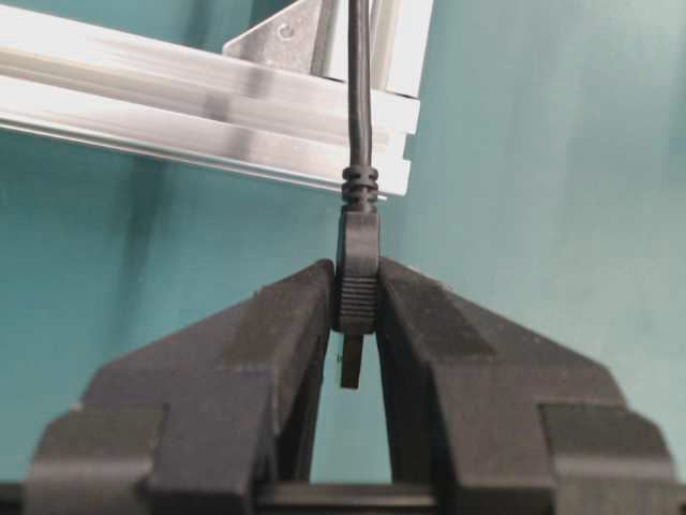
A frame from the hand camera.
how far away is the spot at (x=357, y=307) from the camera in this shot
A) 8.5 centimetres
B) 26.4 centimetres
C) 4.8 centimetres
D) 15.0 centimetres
D)
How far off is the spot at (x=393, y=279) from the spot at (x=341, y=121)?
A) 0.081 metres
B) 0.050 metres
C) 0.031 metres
A)
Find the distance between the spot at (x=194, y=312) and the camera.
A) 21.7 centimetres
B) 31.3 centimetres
A)
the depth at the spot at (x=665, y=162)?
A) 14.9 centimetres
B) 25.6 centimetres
B)
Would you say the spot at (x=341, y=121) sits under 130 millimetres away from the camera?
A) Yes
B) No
B)
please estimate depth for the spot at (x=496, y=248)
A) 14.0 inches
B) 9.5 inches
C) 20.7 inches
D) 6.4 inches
B)
